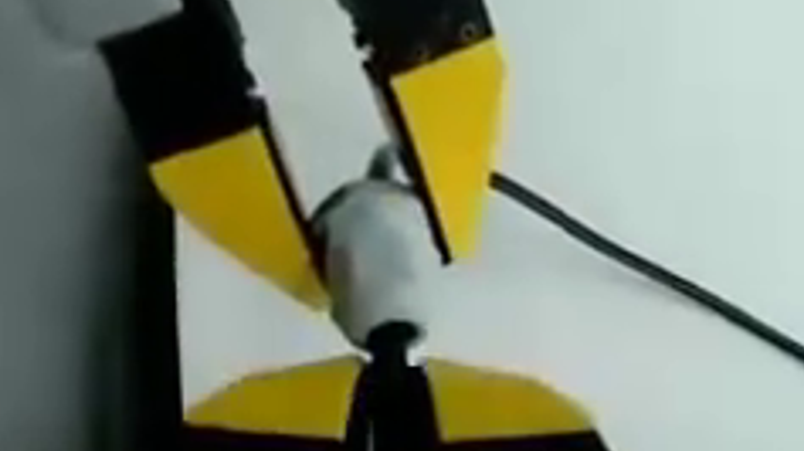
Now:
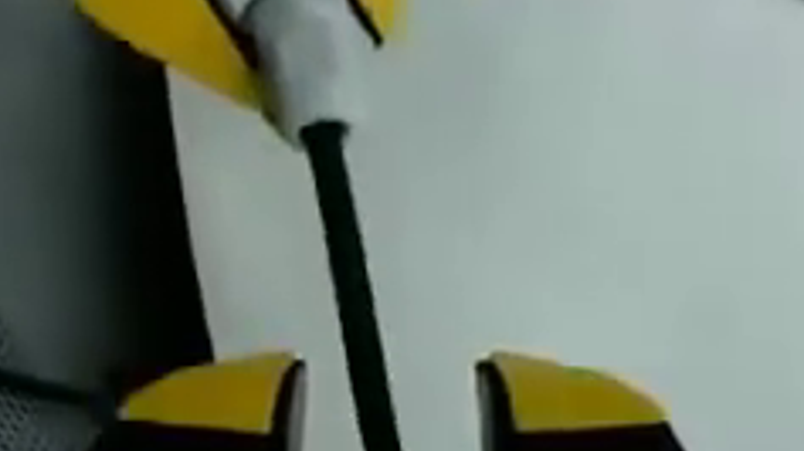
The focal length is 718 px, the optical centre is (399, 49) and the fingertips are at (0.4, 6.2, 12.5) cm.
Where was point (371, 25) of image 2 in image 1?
[444, 245]
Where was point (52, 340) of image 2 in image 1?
[14, 407]
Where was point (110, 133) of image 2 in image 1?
[96, 214]
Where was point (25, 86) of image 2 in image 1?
[19, 138]
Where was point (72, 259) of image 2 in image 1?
[45, 332]
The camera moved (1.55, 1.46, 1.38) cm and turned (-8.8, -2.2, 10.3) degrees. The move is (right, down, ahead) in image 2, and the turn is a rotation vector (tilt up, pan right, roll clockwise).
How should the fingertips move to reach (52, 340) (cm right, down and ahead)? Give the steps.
In image 1: (14, 407)
Lens distortion: too large to triangulate
Depth ≈ 19.3 cm
Right of the camera ≈ -10.9 cm
Down from the camera ≈ 9.2 cm
From the fingertips = (right, down, depth) - fingertips = (-10.9, 9.2, 19.3) - (0.4, 6.2, 12.5) = (-11.3, 3.0, 6.8) cm
Is that point where the fingertips would close? no
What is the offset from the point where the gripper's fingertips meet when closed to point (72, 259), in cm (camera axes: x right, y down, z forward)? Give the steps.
In image 1: (45, 332)
Lens distortion: large, but it mostly cancels out here
Without the rotation = (45, 332) rotated by (8.8, 2.2, -10.3) degrees = (138, 259)
Disparity in x = 138 - 72 = 66 px
Pixels from centre = 138 - 399 = -261 px
Depth = (focal length × move right - pixels from centre × move ahead) / disparity = (718 × 1.55 - (-261) × 1.38) / 66 = (1112.9 - (-360.18)) / 66 = 1473.08 / 66 = 22.3 cm
Right of the camera ≈ -11.3 cm
Down from the camera ≈ 7.3 cm
From the fingertips = (right, down, depth) - fingertips = (-11.3, 7.3, 22.3) - (0.4, 6.2, 12.5) = (-11.7, 1.1, 9.8) cm
Is that point where the fingertips would close? no
